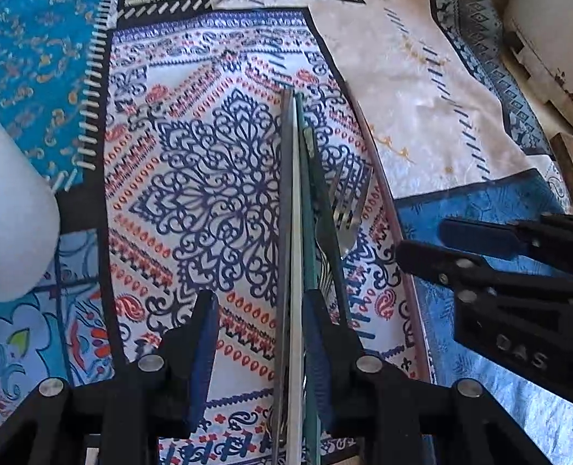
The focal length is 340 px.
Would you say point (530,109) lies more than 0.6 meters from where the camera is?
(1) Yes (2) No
(2) No
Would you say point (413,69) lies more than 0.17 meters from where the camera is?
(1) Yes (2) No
(1) Yes
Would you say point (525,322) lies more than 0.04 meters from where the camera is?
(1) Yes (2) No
(1) Yes
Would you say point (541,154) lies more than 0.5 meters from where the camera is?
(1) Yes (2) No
(2) No
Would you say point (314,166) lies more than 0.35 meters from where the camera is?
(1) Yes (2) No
(2) No
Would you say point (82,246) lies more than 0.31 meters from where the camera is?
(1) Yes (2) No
(2) No
